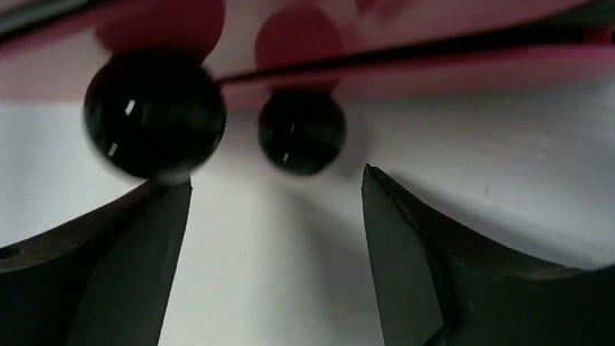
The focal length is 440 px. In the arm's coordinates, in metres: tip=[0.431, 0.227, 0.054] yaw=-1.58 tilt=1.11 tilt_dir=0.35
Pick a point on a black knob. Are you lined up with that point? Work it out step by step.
Black knob: pixel (154, 113)
Going straight down, the gripper lands at: (327, 177)
Error right in the image ≈ 0.016 m (measured parallel to the ground, though from here the point appears left of the landing spot)
Error up in the image ≈ 0.014 m
Image right, in the arm's axes = (cos(yaw), sin(yaw)) = (cos(-1.58), sin(-1.58)) = (-0.009, -1.000)
Image up, in the arm's axes = (-sin(yaw), cos(yaw)) = (1.000, -0.009)
Move = error right · image right + error up · image up = 0.016 · (-0.009, -1.000) + 0.014 · (1.000, -0.009) = (0.014, -0.016) m
Goal = tip + move = (0.431, 0.227) + (0.014, -0.016) = (0.445, 0.211) m
Distance to move = √(0.014² + (-0.016)²) = 0.021 m
Lined up (within 0.02 m)? 0.021 ≥ 0.02, so no
